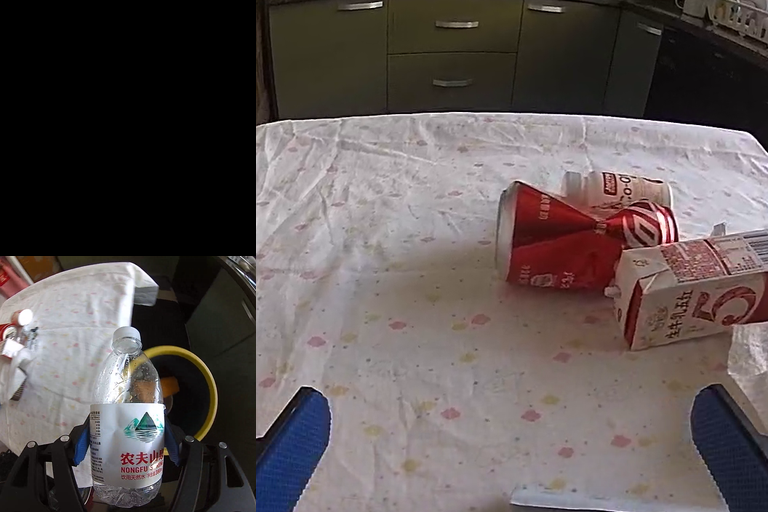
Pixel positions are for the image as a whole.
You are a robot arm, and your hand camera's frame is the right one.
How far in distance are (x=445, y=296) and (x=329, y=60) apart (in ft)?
4.48

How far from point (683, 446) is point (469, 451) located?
112 millimetres

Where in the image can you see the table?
(437, 374)

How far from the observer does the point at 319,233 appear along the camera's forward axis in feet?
1.02

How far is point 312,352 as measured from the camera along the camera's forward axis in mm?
230

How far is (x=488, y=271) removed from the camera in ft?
0.98

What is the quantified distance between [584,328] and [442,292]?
91 millimetres

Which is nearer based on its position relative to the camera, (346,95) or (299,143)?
(299,143)

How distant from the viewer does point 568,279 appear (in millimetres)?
272

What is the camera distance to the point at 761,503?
0.222 ft

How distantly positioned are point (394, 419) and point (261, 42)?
1.45 m

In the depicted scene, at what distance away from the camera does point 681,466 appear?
20.0cm

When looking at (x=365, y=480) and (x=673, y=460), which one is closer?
(x=365, y=480)

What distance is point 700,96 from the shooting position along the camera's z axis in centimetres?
121.2

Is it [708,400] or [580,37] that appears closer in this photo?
[708,400]

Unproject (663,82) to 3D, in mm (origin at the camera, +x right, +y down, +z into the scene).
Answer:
(508, -583, 1363)

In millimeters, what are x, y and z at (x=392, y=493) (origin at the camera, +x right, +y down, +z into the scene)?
(-54, 107, 177)

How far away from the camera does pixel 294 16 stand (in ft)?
3.84
